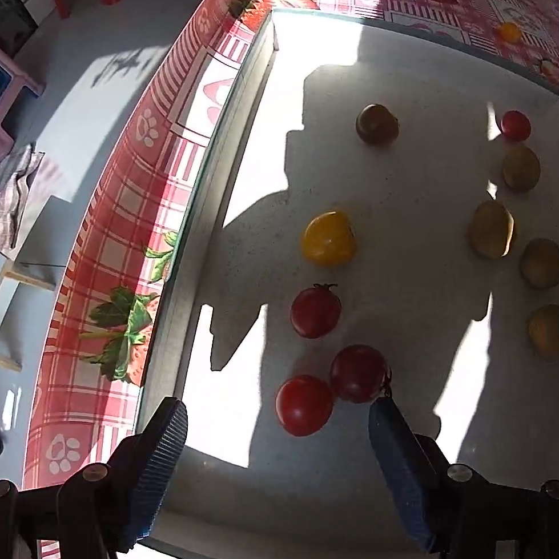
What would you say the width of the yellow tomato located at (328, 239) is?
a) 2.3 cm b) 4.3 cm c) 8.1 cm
a) 2.3 cm
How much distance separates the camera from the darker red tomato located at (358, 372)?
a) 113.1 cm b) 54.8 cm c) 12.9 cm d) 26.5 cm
c) 12.9 cm
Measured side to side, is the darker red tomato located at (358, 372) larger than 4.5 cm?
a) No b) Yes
a) No
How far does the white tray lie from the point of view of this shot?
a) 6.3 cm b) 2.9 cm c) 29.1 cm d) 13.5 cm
d) 13.5 cm
